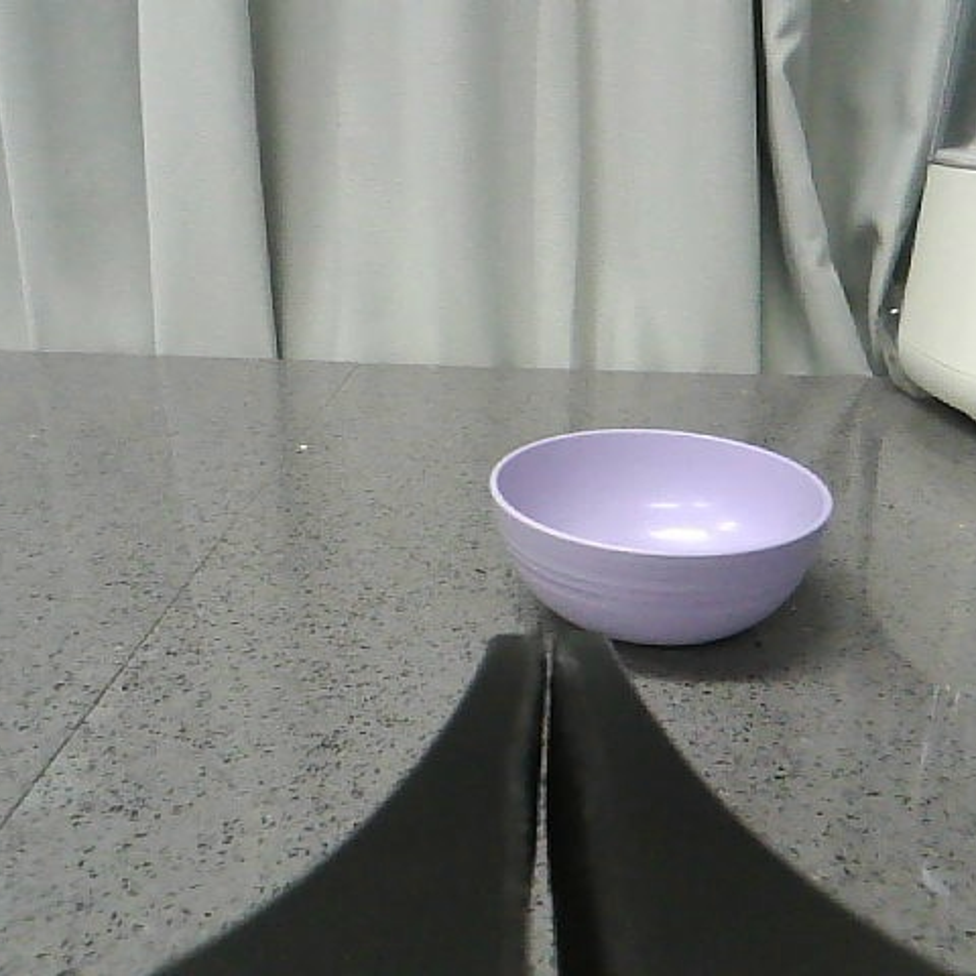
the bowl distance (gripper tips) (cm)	33.8
